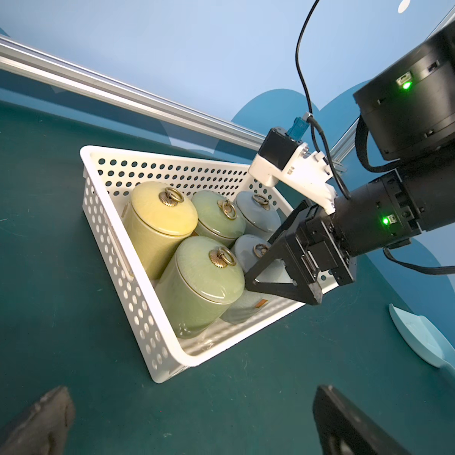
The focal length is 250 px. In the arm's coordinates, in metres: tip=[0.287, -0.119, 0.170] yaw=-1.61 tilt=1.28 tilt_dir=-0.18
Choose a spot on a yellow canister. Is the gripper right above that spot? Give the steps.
Yellow canister: pixel (160, 221)
Where the gripper would land: (104, 454)
Gap right in the image ≈ -0.001 m
Gap up in the image ≈ 0.165 m
Image right, in the arm's axes = (cos(yaw), sin(yaw)) = (cos(-1.61), sin(-1.61)) = (-0.039, -0.999)
Image up, in the arm's axes = (-sin(yaw), cos(yaw)) = (0.999, -0.039)
Move = gap right × image right + gap up × image up = -0.001 × (-0.039, -0.999) + 0.165 × (0.999, -0.039) = (0.165, -0.005) m
New position = tip + move = (0.287, -0.119) + (0.165, -0.005) = (0.452, -0.124) m
Length of the move = √(0.165² + (-0.005)²) = 0.165 m
Lined up (within 0.02 m)? 0.165 ≥ 0.02, so no
